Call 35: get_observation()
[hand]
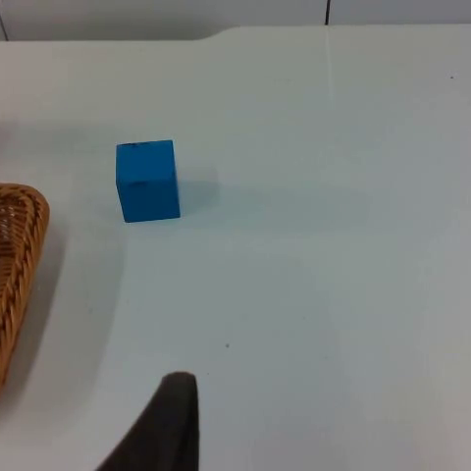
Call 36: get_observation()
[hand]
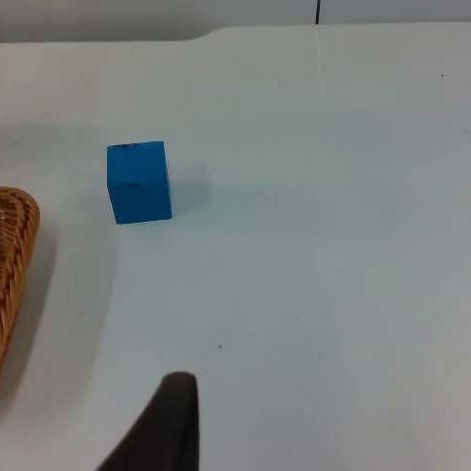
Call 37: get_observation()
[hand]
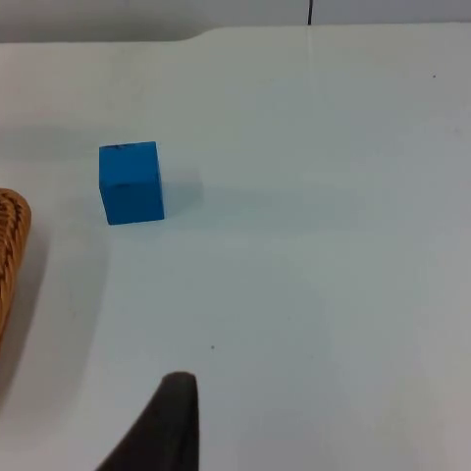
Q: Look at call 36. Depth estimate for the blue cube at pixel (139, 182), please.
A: 49.2 centimeters
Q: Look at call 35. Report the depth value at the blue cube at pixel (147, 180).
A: 49.4 centimeters
